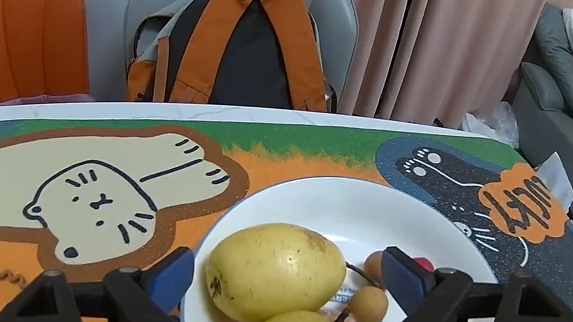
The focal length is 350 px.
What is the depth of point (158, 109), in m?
0.37
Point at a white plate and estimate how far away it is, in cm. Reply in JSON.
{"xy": [367, 217], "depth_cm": 25.9}
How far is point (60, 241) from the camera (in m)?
0.22
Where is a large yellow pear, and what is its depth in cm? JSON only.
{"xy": [265, 272], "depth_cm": 16.7}
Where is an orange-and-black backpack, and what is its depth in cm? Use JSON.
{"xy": [231, 47], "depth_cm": 57.6}
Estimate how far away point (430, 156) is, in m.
0.38
